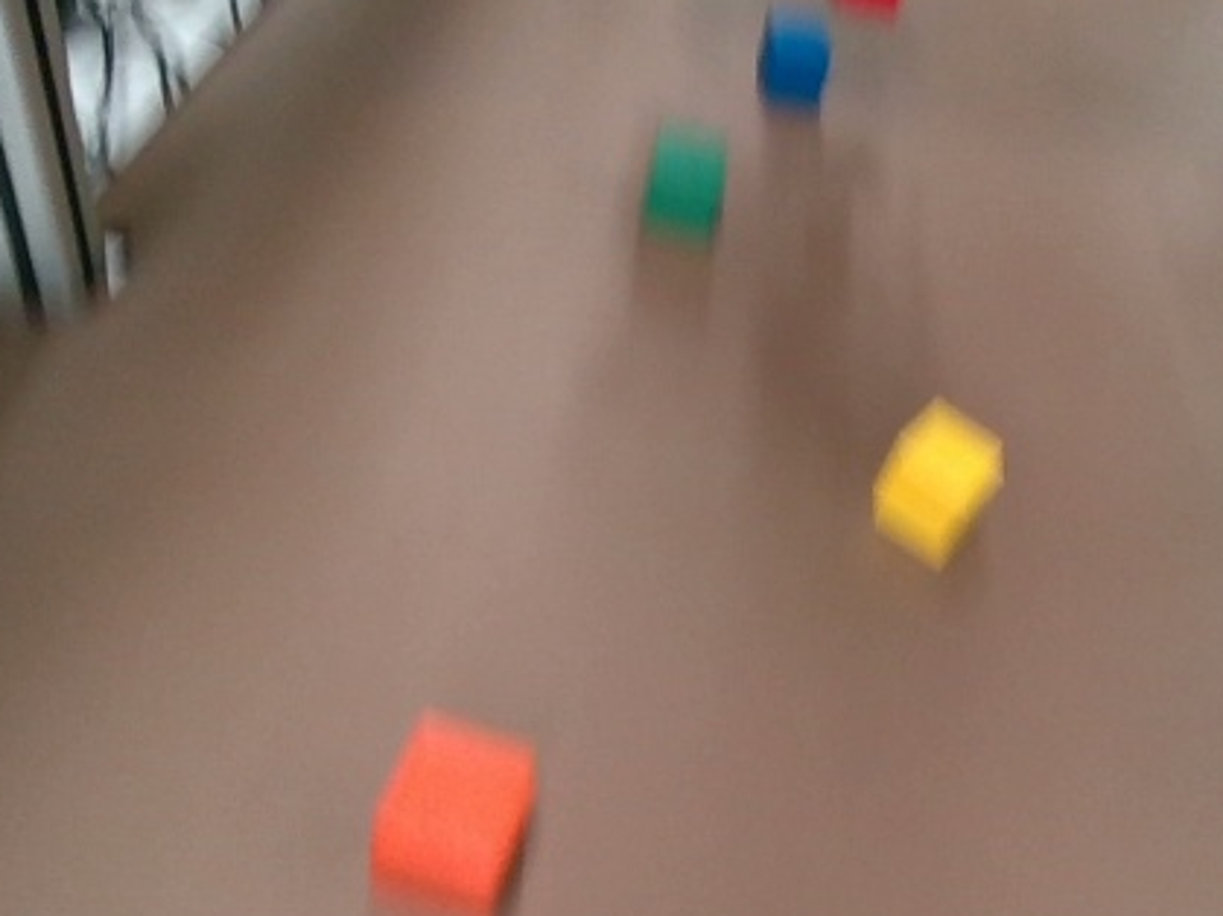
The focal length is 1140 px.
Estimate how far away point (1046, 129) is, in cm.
107.1
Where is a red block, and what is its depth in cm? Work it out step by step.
Location: (462, 794)
Edge pixels: (386, 790), (524, 836)
Span in pixels = √((524 - 386)² + (836 - 790)²) = 145 px
Real span ≈ 5.5 cm
Depth = focal length × real span / span in pixels = 1140 × 5.5 / 145 = 43.2 cm
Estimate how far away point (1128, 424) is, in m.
0.794
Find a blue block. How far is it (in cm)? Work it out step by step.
Location: (798, 45)
Edge pixels: (795, 10), (795, 106)
Span in pixels = 106 - 10 = 96 px
Real span ≈ 7.9 cm
Depth = focal length × real span / span in pixels = 1140 × 7.9 / 96 = 93.8 cm
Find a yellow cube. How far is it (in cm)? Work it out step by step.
Location: (941, 474)
Edge pixels: (892, 451), (978, 512)
Span in pixels = √((978 - 892)² + (512 - 451)²) = 105 px
Real span ≈ 5.9 cm
Depth = focal length × real span / span in pixels = 1140 × 5.9 / 105 = 64.1 cm
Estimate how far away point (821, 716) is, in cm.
56.5
